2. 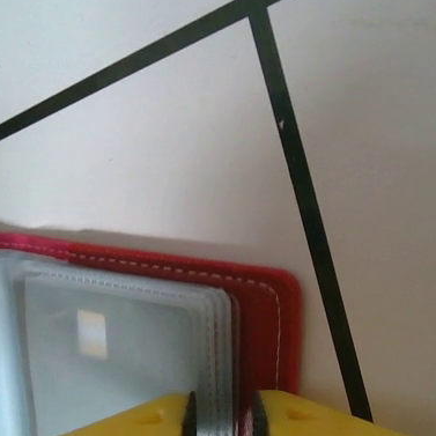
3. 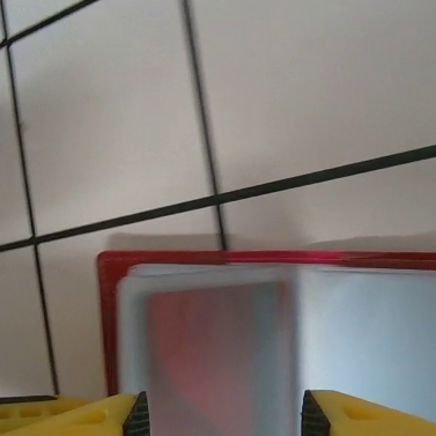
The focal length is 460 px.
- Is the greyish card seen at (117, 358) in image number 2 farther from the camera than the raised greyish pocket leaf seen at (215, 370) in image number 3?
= nope
